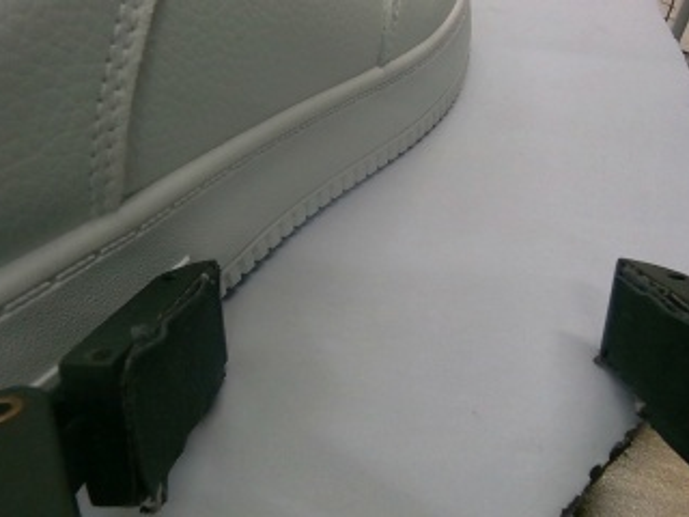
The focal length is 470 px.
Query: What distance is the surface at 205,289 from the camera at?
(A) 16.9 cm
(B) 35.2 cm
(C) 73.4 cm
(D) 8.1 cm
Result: (D)
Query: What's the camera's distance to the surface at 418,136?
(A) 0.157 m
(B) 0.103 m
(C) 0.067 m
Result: (A)
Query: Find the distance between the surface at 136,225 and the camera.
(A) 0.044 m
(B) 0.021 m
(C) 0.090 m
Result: (C)
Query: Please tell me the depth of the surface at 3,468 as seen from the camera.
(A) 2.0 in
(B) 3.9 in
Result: (A)
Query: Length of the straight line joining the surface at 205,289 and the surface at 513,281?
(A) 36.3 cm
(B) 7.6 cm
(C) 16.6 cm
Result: (B)
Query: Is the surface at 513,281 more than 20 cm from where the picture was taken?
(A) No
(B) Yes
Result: (A)
